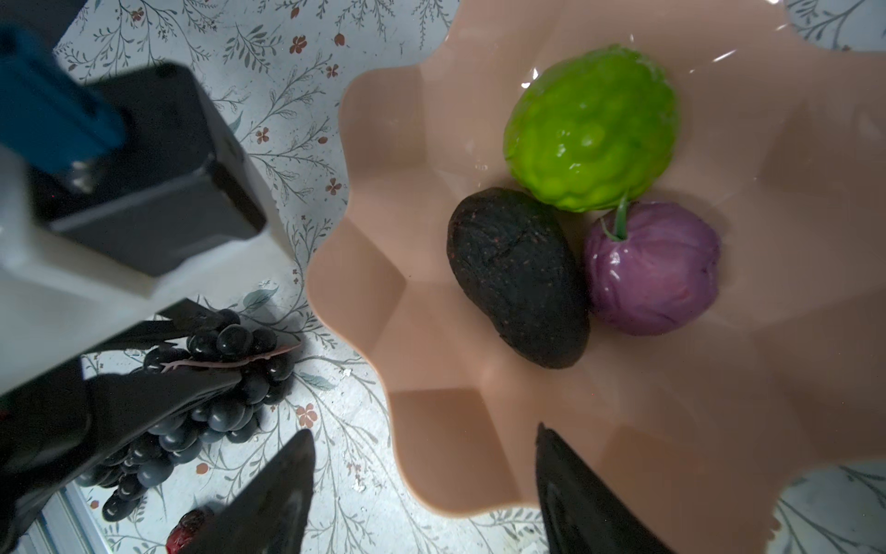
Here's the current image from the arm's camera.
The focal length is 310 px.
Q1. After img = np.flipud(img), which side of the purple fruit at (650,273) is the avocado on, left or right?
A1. left

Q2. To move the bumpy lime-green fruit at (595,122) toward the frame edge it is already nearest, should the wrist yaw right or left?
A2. left

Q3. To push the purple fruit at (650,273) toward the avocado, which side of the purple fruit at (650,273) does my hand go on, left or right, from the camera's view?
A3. right

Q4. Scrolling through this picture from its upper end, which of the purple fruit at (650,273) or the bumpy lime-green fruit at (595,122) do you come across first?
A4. the bumpy lime-green fruit

